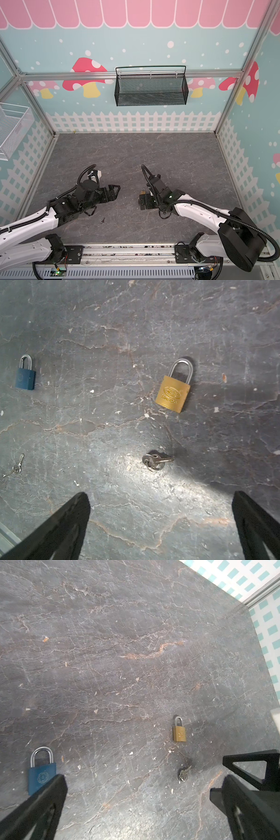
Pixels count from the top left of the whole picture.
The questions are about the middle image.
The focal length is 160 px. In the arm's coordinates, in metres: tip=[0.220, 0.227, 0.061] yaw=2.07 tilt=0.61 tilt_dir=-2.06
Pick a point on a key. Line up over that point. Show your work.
Key: at (156, 461)
Where the gripper would land: (179, 474)
Offset right in the image ≈ -0.023 m
Offset up in the image ≈ 0.009 m
Image right, in the arm's axes = (cos(yaw), sin(yaw)) = (cos(2.07), sin(2.07)) = (-0.479, 0.878)
Image up, in the arm's axes = (-sin(yaw), cos(yaw)) = (-0.878, -0.479)
Move = offset right × image right + offset up × image up = -0.023 × (-0.479, 0.878) + 0.009 × (-0.878, -0.479) = (0.003, -0.025) m
Goal = tip + move = (0.220, 0.227) + (0.003, -0.025) = (0.223, 0.202) m
Distance to move = √(0.003² + (-0.025)²) = 0.025 m
Lined up before the move (within 0.02 m)? 0.025 ≥ 0.02, so no
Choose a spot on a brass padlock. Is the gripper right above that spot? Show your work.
Brass padlock: at (172, 394)
Where the gripper would land: (179, 474)
Offset right in the image ≈ -0.003 m
Offset up in the image ≈ 0.066 m
Image right, in the arm's axes = (cos(yaw), sin(yaw)) = (cos(2.07), sin(2.07)) = (-0.479, 0.878)
Image up, in the arm's axes = (-sin(yaw), cos(yaw)) = (-0.878, -0.479)
Move = offset right × image right + offset up × image up = -0.003 × (-0.479, 0.878) + 0.066 × (-0.878, -0.479) = (-0.057, -0.034) m
Goal = tip + move = (0.220, 0.227) + (-0.057, -0.034) = (0.163, 0.193) m
Distance to move = √((-0.057)² + (-0.034)²) = 0.066 m
Lined up (within 0.02 m)? 0.066 ≥ 0.02, so no
